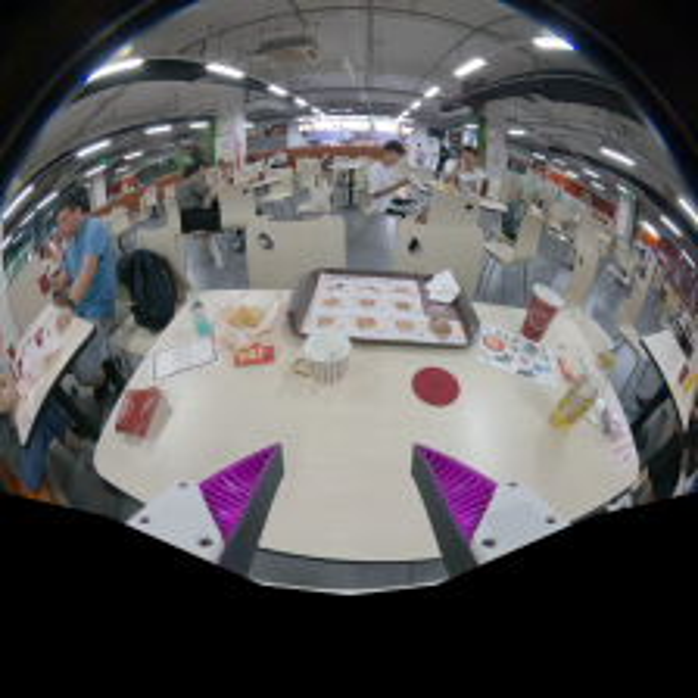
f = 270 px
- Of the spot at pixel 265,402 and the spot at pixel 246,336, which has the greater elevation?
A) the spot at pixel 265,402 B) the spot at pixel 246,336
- B) the spot at pixel 246,336
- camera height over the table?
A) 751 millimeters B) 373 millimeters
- B) 373 millimeters
